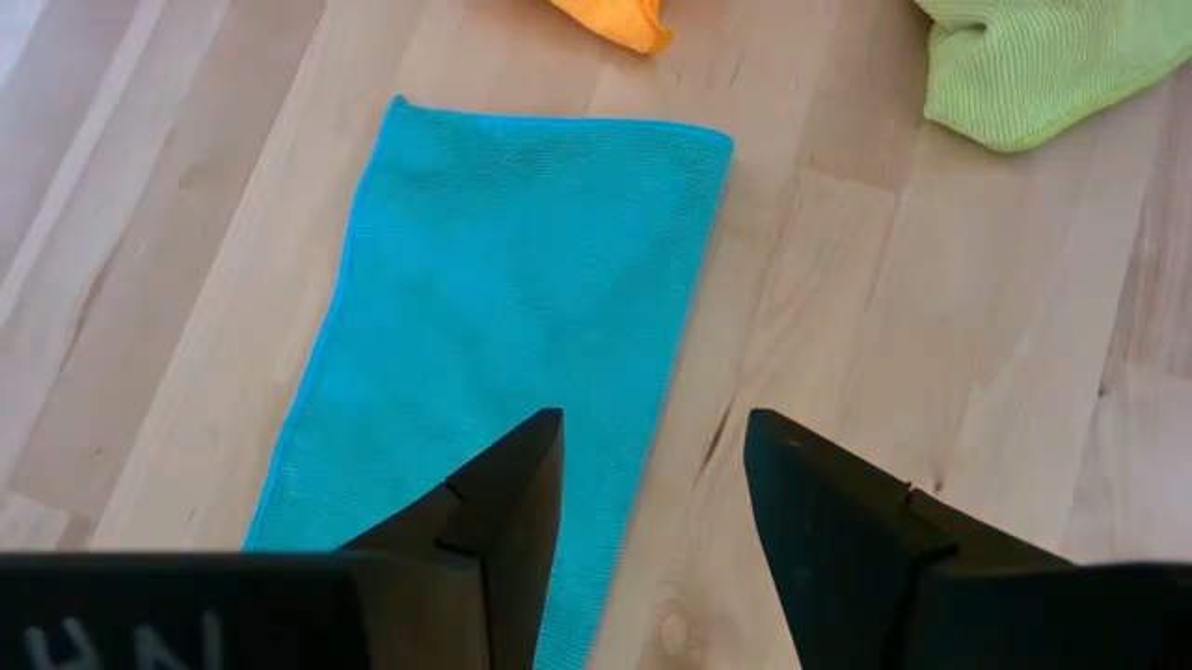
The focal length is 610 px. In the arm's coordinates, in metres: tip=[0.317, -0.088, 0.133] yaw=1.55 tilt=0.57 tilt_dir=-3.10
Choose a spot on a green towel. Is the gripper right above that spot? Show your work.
Green towel: pixel (1043, 67)
Where the gripper would land: (642, 462)
Error right in the picture ≈ 0.155 m
Error up in the picture ≈ 0.145 m
Picture right, in the arm's axes = (cos(yaw), sin(yaw)) = (cos(1.55), sin(1.55)) = (0.021, 1.000)
Picture up, in the arm's axes = (-sin(yaw), cos(yaw)) = (-1.000, 0.021)
Move = error right × picture right + error up × picture up = 0.155 × (0.021, 1.000) + 0.145 × (-1.000, 0.021) = (-0.142, 0.158) m
Goal = tip + move = (0.317, -0.088) + (-0.142, 0.158) = (0.175, 0.070) m
Length of the move = √((-0.142)² + 0.158²) = 0.212 m
Lined up (within 0.02 m)? 0.212 ≥ 0.02, so no
